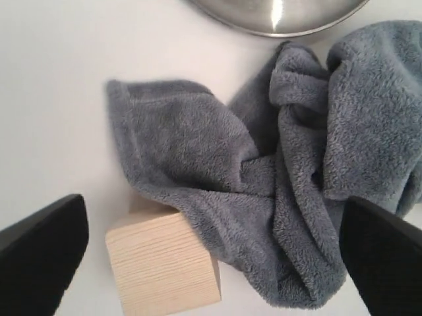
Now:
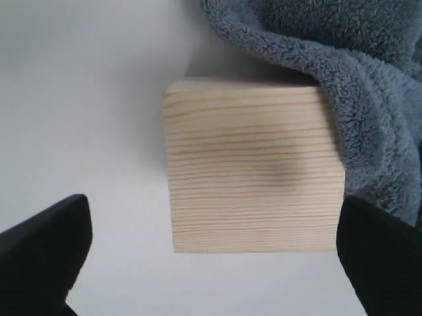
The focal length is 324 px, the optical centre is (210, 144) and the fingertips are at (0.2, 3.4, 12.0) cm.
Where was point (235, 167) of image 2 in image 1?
[150, 264]
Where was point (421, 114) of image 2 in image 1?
[248, 211]
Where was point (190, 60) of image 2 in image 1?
[130, 200]
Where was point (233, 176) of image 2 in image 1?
[151, 269]
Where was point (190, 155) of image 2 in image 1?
[125, 262]
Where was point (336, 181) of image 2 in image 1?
[206, 259]
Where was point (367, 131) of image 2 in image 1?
[206, 230]
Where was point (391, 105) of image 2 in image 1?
[219, 213]
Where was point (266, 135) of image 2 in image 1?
[162, 242]
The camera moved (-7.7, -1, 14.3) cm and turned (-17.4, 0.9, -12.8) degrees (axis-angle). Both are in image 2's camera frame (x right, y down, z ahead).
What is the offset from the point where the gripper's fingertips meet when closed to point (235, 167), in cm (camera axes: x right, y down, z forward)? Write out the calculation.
Same point in image 1: (150, 264)
Lens distortion: small
Corrected for the turn = (150, 264) rotated by (17.4, -0.9, 12.8) degrees = (135, 146)
Disparity in x = 135 − 235 = -100 px
Pixels from centre = 135 − 210 = -75 px
Depth = (focal length × move right − pixels from centre × move ahead) / disparity = (324 × (-7.7) − (-75) × 14.3) / (-100) = (-2494.8 − (-1072.5)) / (-100) = -1422.3 / (-100) = 14.2 cm
Right of the camera = (x − centre x) × depth / focal length = (235 − 210) × 14.2 / 324 = 1.1 cm
Down from the camera = (y − centre y) × depth / focal length = (167 − 144) × 14.2 / 324 = 1.0 cm
Offset = (right, down, depth) − fingertips = (1.1, 1.0, 14.2) − (0.2, 3.4, 12.0) = (0.9, -2.4, 2.2) cm
Between the fingers? no
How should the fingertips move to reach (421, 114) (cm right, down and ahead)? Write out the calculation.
Same point in image 1: (248, 211)
Lens distortion: small
Corrected for the turn = (248, 211) rotated by (17.4, -0.9, 12.8) degrees = (238, 118)
Disparity in x = 238 − 421 = -183 px
Pixels from centre = 238 − 210 = 28 px
Depth = (focal length × move right − pixels from centre × move ahead) / disparity = (324 × (-7.7) − 28 × 14.3) / (-183) = (-2494.8 − 400.4) / (-183) = -2895.2 / (-183) = 15.8 cm
Right of the camera ≈ 10.1 cm
Down from the camera ≈ -1.5 cm
Offset = (right, down, depth) − fingertips = (10.1, -1.5, 15.8) − (0.2, 3.4, 12.0) = (9.9, -4.9, 3.8) cm
Between the fingers? no
